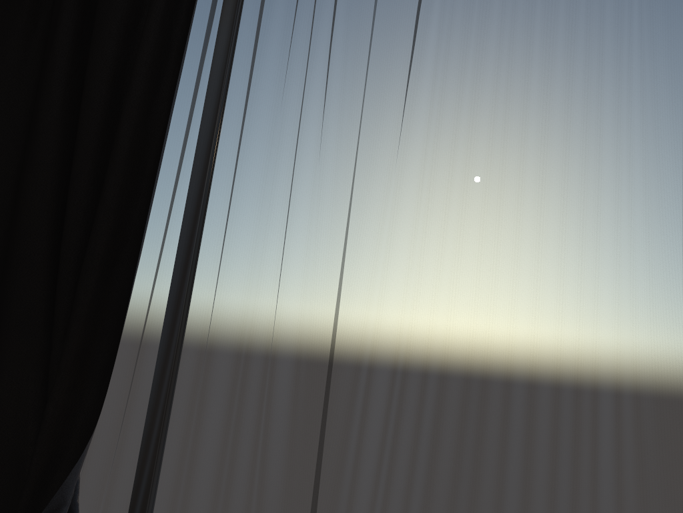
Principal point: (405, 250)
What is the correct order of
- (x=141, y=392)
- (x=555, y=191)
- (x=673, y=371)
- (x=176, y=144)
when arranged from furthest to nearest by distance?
(x=176, y=144) → (x=141, y=392) → (x=555, y=191) → (x=673, y=371)

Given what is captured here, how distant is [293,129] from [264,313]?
2.31ft

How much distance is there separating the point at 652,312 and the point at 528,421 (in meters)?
0.50

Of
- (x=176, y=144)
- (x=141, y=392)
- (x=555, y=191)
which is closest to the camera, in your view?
(x=555, y=191)

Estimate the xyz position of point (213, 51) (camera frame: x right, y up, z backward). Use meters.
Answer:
(-0.77, 0.80, -2.34)

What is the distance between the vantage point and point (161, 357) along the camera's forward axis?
2134 mm

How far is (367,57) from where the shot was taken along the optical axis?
7.25 feet

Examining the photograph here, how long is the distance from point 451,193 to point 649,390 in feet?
2.92

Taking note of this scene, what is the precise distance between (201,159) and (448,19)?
42.6 inches

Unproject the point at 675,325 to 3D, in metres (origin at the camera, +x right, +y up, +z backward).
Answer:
(0.80, -0.22, -1.75)

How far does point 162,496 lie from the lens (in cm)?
201

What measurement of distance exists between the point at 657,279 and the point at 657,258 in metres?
0.07

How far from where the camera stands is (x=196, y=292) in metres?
2.15

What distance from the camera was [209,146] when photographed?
2307 millimetres

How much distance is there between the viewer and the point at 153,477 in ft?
6.57

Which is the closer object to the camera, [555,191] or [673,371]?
[673,371]

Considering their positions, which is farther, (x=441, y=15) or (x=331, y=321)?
(x=441, y=15)

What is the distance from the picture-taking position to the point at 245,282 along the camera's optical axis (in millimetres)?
2142

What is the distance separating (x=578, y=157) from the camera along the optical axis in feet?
6.33

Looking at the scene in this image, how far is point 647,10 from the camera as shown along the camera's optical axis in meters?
2.01

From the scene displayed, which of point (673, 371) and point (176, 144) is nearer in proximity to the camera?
point (673, 371)

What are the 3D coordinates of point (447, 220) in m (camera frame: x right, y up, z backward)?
(0.14, 0.11, -2.03)

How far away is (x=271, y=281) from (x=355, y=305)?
0.33 meters
